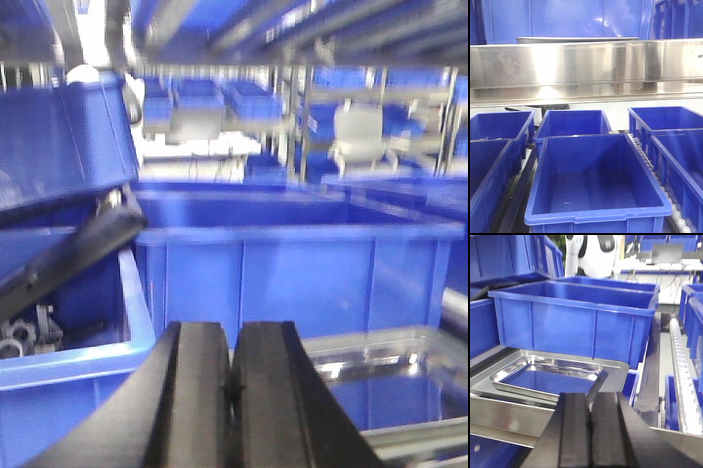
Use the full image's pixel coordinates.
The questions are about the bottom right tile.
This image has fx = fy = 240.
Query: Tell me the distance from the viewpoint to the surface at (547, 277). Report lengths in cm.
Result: 102.0 centimeters
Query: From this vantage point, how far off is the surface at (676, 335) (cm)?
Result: 84.1 centimeters
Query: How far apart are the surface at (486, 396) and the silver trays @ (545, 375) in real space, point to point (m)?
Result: 0.159 meters
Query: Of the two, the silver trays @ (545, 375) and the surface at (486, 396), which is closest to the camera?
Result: the surface at (486, 396)
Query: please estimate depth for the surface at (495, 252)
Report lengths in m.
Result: 0.869 meters
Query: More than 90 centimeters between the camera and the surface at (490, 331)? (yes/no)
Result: no
